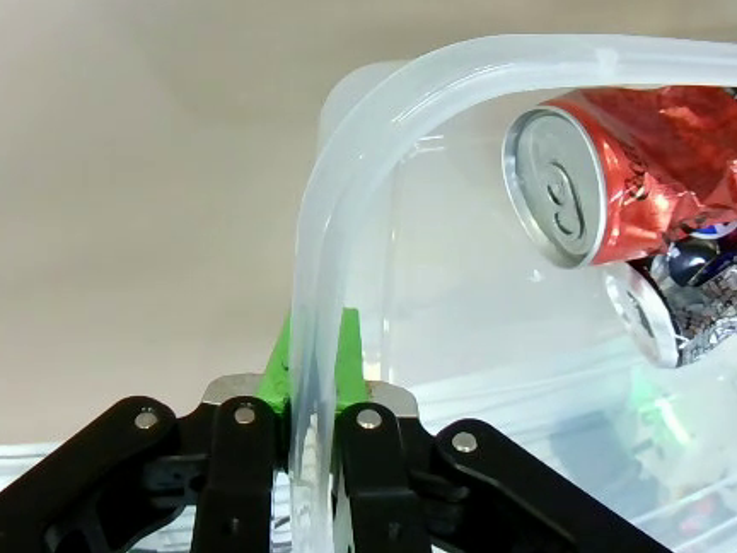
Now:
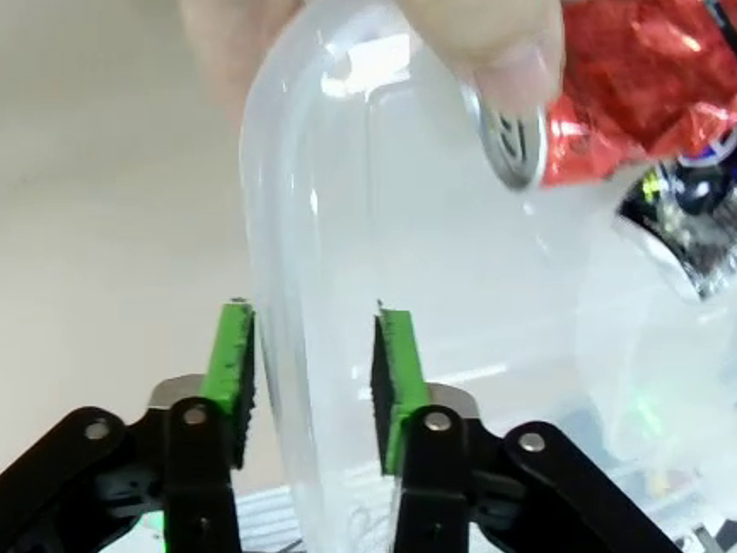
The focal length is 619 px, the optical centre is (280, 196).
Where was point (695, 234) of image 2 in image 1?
moved
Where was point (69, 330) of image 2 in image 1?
[6, 142]
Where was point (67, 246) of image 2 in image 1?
[22, 25]
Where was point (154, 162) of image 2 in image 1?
out of view
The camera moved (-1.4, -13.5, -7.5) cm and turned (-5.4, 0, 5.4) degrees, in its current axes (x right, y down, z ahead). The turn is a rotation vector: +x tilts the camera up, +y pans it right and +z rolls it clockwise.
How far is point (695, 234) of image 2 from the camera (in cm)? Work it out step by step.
Match in image 1: it moved, so can't triangulate
Depth by eye ≈ 20.0 cm
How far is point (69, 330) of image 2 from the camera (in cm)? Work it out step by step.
Match in image 1: (6, 142)
Lens distortion: too large to triangulate
Depth by eye ≈ 39.3 cm
